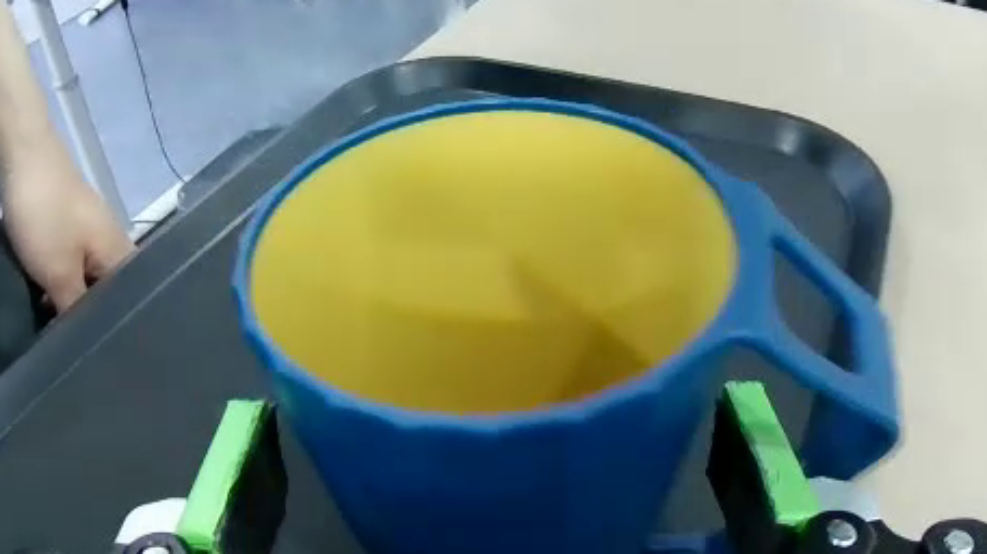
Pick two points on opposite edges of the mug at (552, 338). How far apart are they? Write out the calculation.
Physical span ≈ 8.3 cm
Endpoints: (334, 495), (758, 191)
Apparent span = √((758 − 334)² + (495 − 191)²) = 522 px
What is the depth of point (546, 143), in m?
0.146
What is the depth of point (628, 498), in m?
0.112
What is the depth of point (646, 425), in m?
0.100
